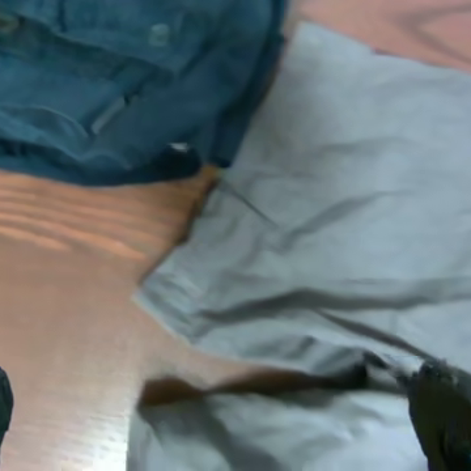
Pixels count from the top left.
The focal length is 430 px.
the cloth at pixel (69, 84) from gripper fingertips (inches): 9.9
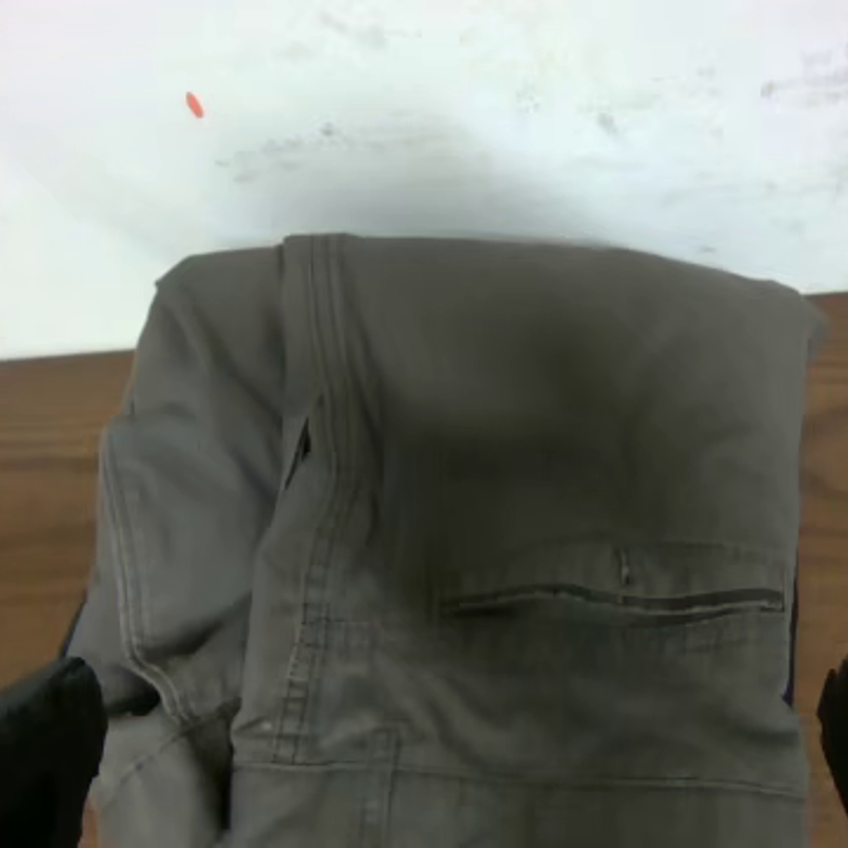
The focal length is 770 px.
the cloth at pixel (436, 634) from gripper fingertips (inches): 7.4
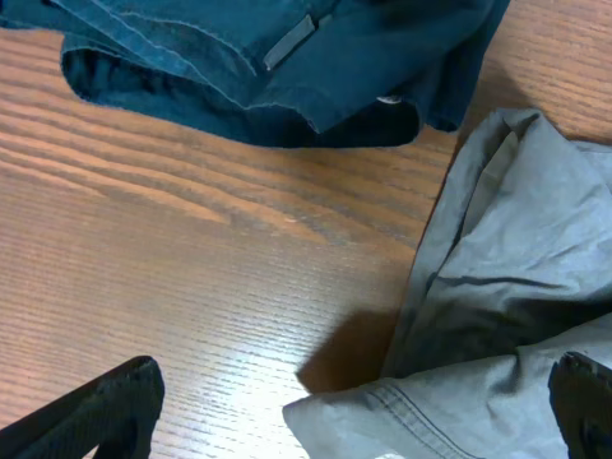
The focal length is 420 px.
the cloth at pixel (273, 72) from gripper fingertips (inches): 5.7
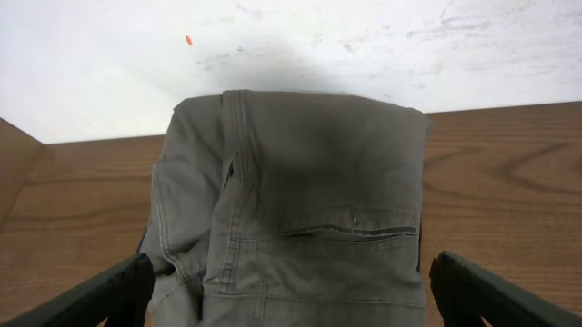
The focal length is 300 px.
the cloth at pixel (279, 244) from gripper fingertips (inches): 7.5
